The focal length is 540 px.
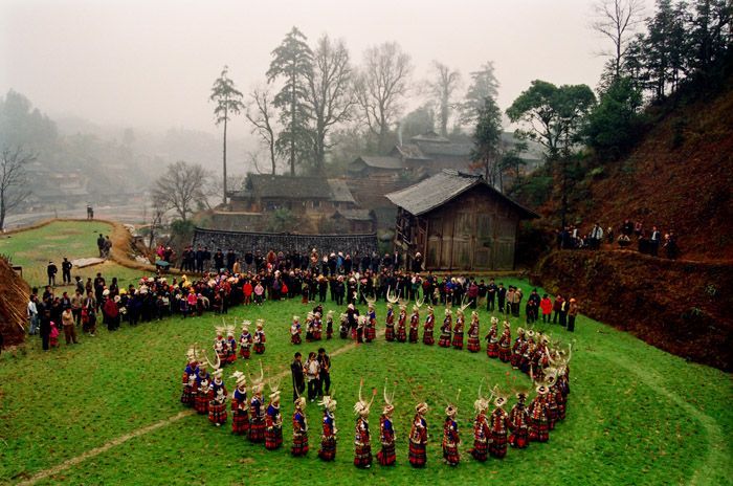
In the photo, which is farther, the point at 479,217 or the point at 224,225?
the point at 224,225

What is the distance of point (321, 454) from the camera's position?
1223cm

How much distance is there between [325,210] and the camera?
56781 mm

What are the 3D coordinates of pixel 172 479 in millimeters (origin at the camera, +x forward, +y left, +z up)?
(11281, 4093, -4975)

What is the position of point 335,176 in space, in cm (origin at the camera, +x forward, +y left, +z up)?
(6888, 397, 855)

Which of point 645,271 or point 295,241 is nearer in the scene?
point 645,271

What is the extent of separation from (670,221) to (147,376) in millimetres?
25820

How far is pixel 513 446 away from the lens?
1321 centimetres

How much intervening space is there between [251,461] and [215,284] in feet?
39.4

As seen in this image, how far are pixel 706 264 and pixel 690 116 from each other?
16775 mm

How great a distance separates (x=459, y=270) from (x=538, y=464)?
67.7 feet

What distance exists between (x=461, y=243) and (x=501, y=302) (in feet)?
27.7

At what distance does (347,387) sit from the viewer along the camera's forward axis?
1623 cm

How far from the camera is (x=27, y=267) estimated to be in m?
29.3

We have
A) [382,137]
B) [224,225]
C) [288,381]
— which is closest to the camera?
[288,381]

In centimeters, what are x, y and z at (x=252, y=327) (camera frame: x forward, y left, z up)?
(2161, 459, -340)

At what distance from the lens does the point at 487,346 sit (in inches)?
771

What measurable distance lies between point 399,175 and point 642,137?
31.7 meters

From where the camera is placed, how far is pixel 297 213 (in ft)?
183

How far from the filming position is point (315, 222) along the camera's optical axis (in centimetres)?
5353

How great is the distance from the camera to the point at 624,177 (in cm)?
3450

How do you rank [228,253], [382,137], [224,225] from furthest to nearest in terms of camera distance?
[382,137]
[224,225]
[228,253]
